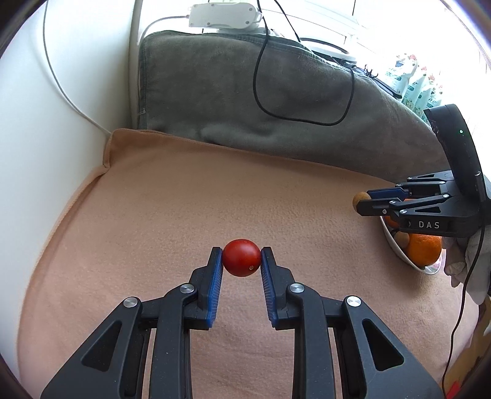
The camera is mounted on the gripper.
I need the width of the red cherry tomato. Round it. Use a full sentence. A gripper closing on the red cherry tomato needs an opening of about 2 centimeters.
